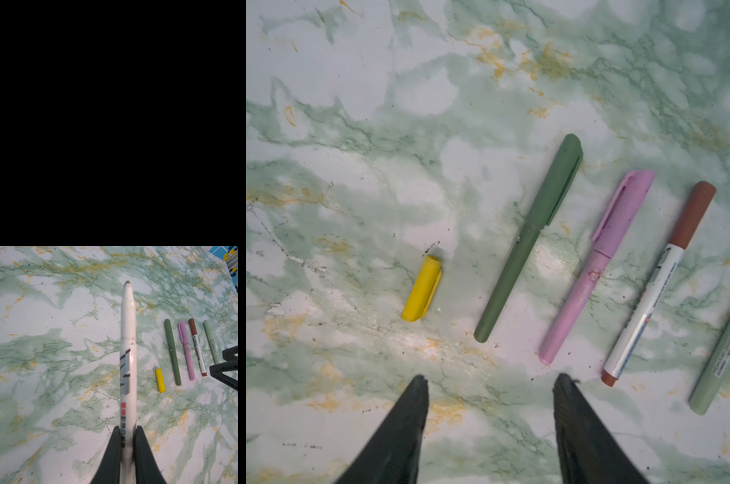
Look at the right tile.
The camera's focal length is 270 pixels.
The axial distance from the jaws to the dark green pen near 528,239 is 9.0 centimetres.
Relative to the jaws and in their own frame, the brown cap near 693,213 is 13.3 centimetres right, 2.1 centimetres up and 9.8 centimetres forward.
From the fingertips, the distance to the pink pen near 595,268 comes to 10.9 centimetres.
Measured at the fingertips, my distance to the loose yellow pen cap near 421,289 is 9.1 centimetres.
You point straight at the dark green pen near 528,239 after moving 2.7 centimetres right and 0.8 centimetres up.
